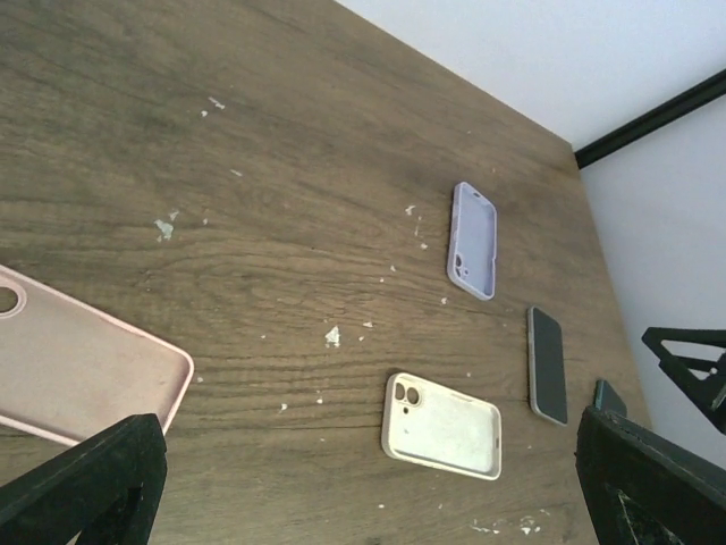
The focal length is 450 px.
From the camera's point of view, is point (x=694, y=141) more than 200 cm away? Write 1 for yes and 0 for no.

0

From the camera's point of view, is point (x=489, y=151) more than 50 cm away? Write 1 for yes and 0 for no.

1

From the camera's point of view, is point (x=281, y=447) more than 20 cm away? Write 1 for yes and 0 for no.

1

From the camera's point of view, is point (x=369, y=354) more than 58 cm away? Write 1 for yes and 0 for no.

0

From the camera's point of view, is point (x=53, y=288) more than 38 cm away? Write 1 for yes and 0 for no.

0

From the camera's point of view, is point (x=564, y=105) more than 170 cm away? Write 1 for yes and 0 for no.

0

